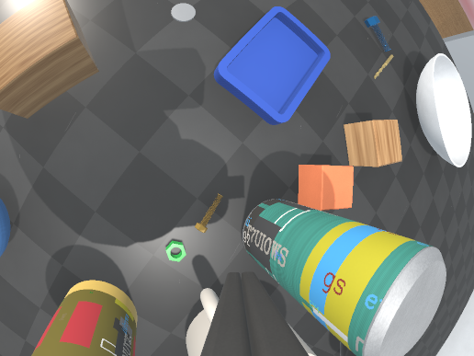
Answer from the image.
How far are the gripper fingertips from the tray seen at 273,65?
Roughly 15.9 centimetres.
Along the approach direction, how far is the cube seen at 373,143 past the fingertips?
Roughly 7.9 centimetres.
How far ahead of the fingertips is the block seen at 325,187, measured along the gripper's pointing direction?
Roughly 6.3 centimetres.
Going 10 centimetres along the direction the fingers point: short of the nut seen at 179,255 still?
No.
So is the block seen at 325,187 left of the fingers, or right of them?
Right.
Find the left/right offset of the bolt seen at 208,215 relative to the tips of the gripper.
Left by 1.7 centimetres.
